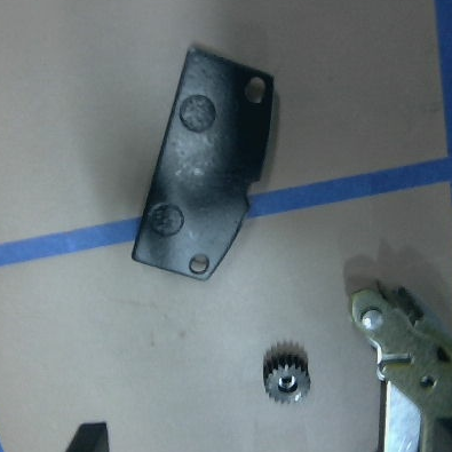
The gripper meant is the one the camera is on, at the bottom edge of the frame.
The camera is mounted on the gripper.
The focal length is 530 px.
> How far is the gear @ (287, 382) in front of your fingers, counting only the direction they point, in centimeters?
8.6 centimeters ahead.
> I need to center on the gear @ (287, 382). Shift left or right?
Right!
